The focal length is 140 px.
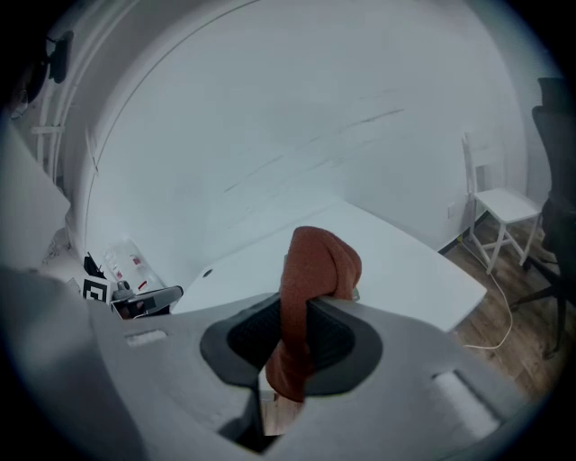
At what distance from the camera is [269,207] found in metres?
0.684

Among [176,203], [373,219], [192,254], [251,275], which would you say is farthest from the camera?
[192,254]

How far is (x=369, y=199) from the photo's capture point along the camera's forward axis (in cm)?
65.1

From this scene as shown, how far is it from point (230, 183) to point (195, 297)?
57.7cm

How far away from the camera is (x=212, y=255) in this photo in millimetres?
806

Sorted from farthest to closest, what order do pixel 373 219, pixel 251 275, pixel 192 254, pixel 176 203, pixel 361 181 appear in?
pixel 192 254, pixel 176 203, pixel 361 181, pixel 251 275, pixel 373 219

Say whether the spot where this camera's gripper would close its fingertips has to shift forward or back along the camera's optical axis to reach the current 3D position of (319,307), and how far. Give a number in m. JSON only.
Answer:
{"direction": "back", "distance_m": 0.022}

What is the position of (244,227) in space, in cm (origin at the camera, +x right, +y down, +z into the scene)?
(-24.1, -1.0, 72.6)

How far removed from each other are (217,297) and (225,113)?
833 mm

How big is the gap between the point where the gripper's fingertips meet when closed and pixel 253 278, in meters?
0.385

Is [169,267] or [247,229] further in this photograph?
[169,267]

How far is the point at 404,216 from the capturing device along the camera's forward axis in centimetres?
67.5

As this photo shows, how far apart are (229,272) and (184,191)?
21.33 inches

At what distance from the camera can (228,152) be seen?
0.593 m

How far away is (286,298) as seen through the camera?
9.7 centimetres

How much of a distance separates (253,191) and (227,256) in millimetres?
428

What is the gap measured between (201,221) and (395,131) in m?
1.203

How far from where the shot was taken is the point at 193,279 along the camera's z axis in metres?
0.905

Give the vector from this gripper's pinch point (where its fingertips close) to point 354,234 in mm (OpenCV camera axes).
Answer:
(206, -37, 283)

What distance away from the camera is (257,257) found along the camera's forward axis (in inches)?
22.65

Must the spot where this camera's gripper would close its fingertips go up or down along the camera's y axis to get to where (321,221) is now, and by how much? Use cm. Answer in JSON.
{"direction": "up", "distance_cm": 8.8}

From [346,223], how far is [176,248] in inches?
42.52

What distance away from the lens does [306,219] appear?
2.223 feet

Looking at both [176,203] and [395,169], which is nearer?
[395,169]

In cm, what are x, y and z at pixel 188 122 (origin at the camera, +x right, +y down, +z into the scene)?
(-54.3, -58.4, 52.6)

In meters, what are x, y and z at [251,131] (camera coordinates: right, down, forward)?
(-0.175, -0.467, 0.556)

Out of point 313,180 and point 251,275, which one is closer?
point 251,275
